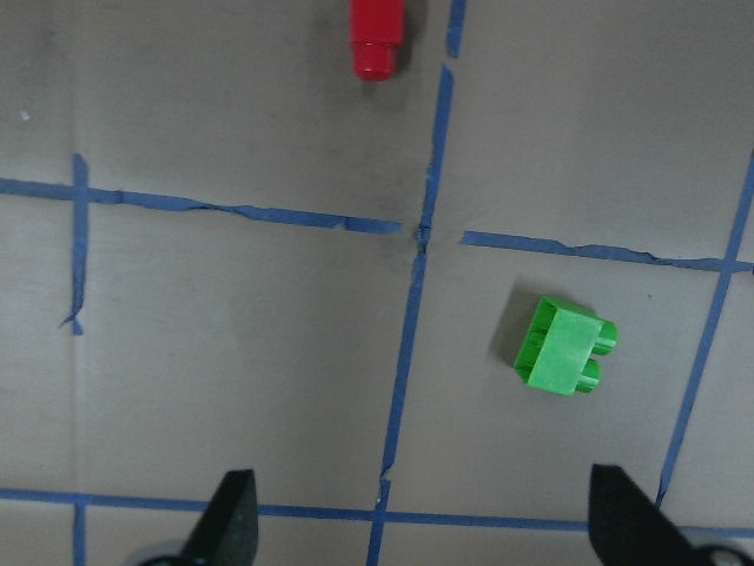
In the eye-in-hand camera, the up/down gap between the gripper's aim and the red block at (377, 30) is 7.7 inches up.
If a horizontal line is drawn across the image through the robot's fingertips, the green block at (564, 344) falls above it.
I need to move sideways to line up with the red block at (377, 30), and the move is 0.5 inches to the left.
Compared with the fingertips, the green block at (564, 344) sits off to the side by 4.7 inches to the right.
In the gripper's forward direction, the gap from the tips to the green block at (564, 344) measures 9.1 inches.
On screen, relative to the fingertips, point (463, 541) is lower.
